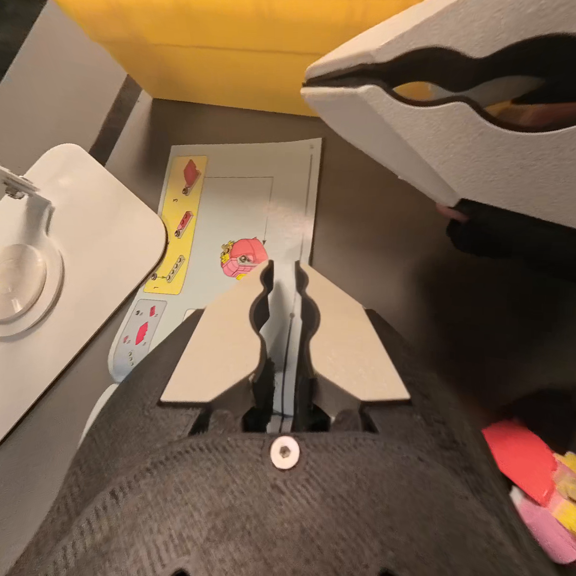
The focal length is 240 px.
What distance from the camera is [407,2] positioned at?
0.101 m

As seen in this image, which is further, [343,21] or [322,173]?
[322,173]

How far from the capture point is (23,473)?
0.168 metres

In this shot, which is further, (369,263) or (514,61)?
(369,263)

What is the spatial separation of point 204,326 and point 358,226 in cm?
12.2

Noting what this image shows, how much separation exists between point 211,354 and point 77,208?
215 millimetres

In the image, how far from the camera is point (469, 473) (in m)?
0.051

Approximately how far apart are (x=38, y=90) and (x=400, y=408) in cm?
40.5

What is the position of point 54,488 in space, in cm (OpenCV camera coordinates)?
(-15.7, 13.5, 16.2)

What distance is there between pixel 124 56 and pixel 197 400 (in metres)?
0.242

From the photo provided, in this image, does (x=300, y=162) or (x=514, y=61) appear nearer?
(x=514, y=61)

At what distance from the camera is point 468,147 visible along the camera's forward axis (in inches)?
2.63

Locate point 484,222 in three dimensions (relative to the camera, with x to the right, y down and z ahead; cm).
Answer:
(6.0, -2.0, 7.3)

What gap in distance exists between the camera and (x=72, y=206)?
0.203 m

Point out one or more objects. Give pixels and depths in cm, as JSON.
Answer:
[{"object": "dark tabletop", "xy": [389, 249], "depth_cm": 15.7}, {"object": "booklet", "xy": [249, 199], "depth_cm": 18.1}]

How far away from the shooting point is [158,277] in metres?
0.180

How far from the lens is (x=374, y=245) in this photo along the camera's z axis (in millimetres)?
159

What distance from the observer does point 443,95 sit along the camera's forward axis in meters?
0.093
